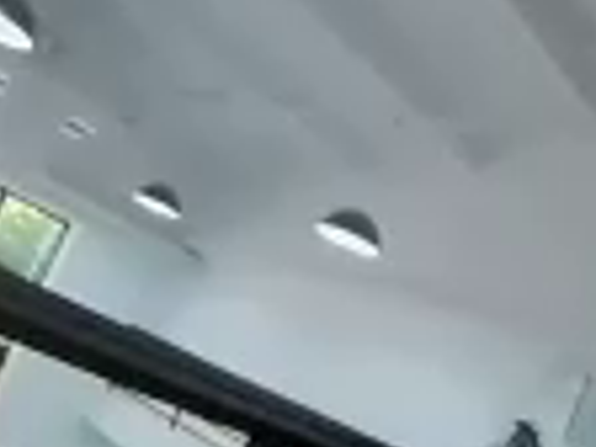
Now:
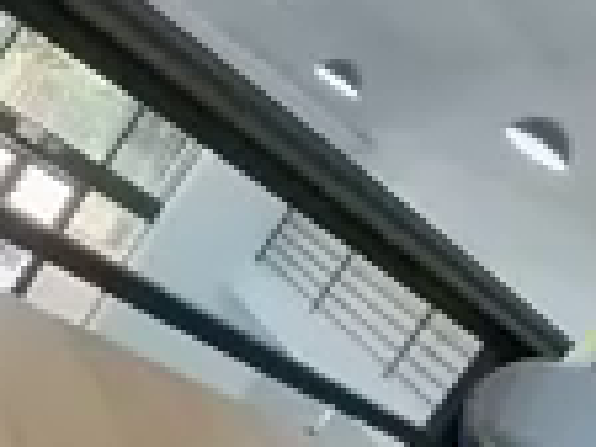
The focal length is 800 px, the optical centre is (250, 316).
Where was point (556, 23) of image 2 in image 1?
[346, 122]
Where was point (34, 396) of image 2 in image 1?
out of view
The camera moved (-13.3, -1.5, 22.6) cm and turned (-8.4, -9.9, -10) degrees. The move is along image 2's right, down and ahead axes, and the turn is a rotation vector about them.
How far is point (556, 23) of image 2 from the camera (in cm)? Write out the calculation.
Same point in image 1: (346, 122)
Lens distortion: too large to triangulate
Depth ≈ 634.7 cm
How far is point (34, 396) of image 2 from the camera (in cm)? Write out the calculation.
Same point in image 1: out of view, so can't triangulate
Depth ≈ 52.3 cm
